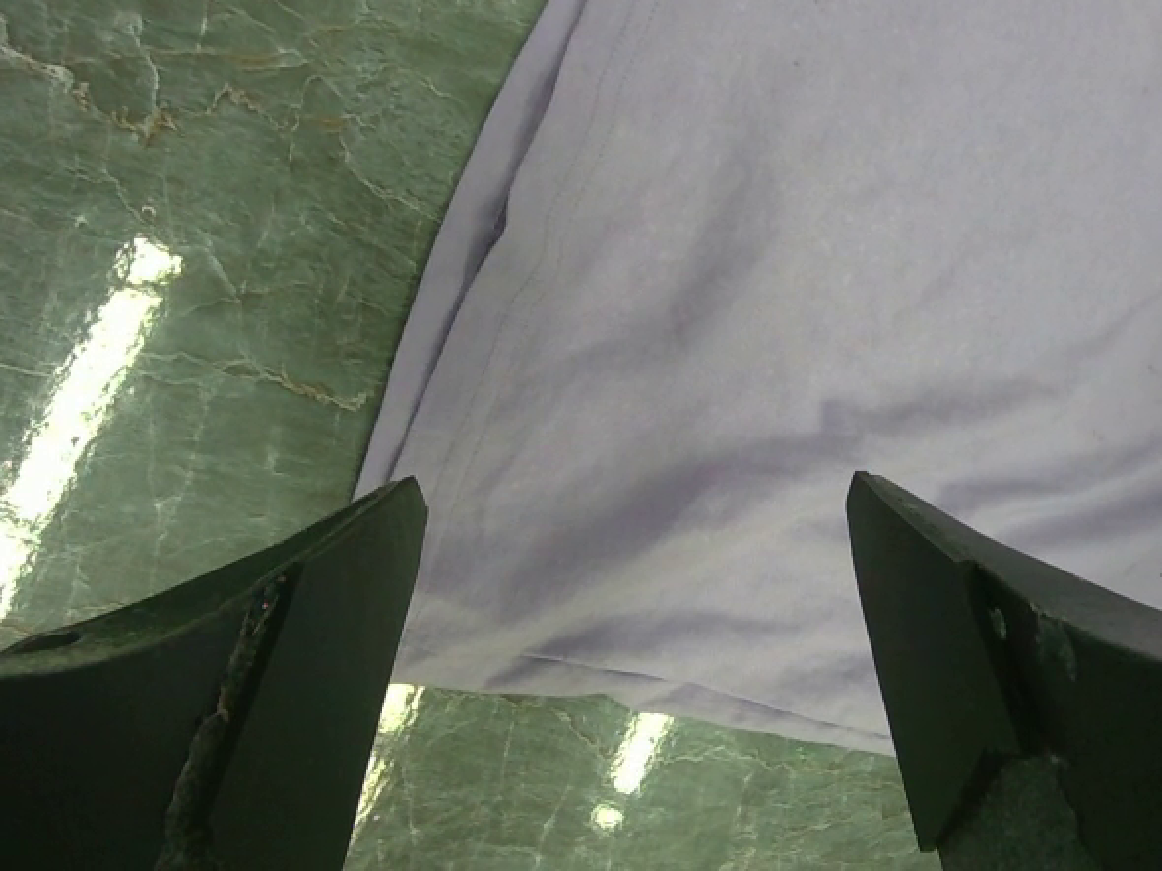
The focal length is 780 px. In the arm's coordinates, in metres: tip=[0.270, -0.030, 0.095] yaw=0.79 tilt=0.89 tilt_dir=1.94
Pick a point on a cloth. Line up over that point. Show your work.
Cloth: at (895, 201)
Where the gripper would land: (505, 442)
Gap right in the picture ~ 0.145 m
Gap up in the picture ~ 0.079 m
Picture right, in the arm's axes = (cos(yaw), sin(yaw)) = (cos(0.79), sin(0.79)) = (0.704, 0.710)
Picture up, in the arm's axes = (-sin(yaw), cos(yaw)) = (-0.710, 0.704)
Move = gap right * picture right + gap up * picture up = 0.145 * (0.704, 0.710) + 0.079 * (-0.710, 0.704) = (0.046, 0.159) m
New position = tip + move = (0.270, -0.030) + (0.046, 0.159) = (0.316, 0.129) m
Distance to move = sqrt(0.046**2 + 0.159**2) = 0.166 m
Lined up to begin with (within 0.02 m)? 0.166 >= 0.02, so no
